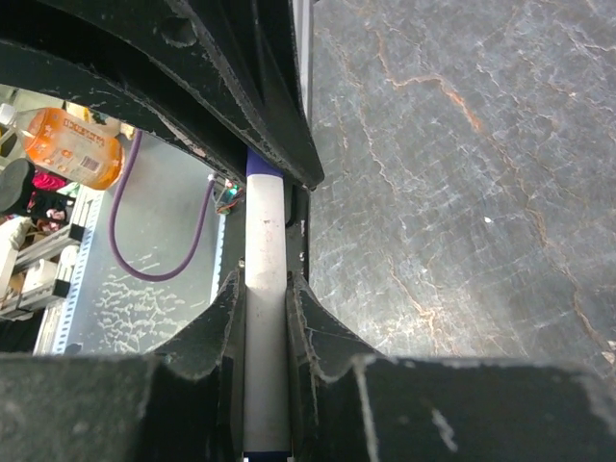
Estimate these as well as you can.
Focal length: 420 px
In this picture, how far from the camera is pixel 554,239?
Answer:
0.285m
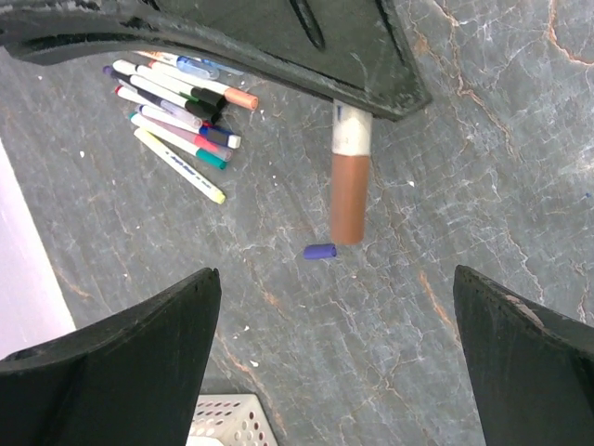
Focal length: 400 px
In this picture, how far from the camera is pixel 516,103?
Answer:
0.272m
